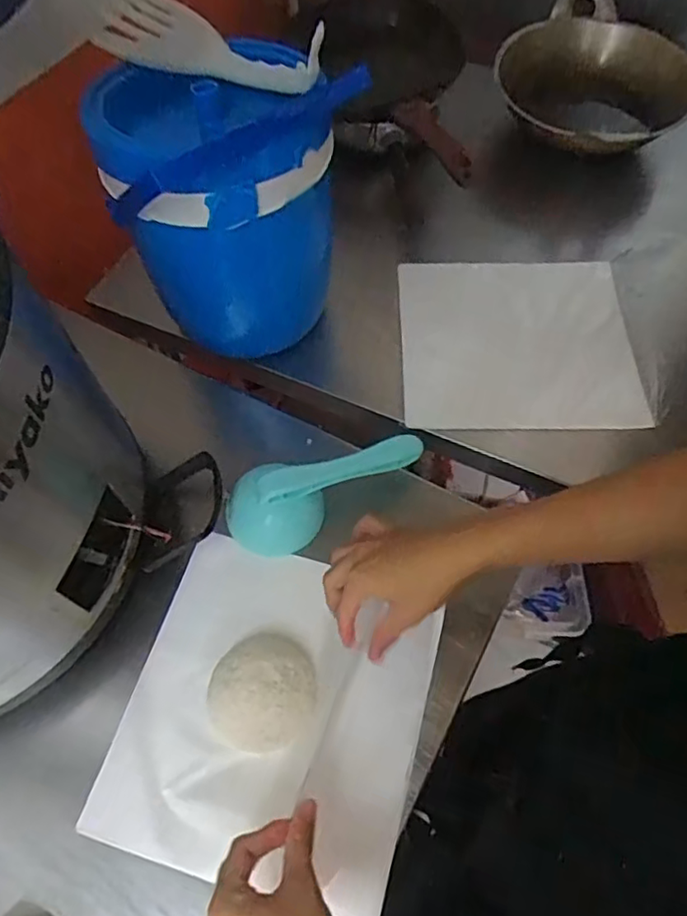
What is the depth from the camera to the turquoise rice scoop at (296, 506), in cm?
60.1
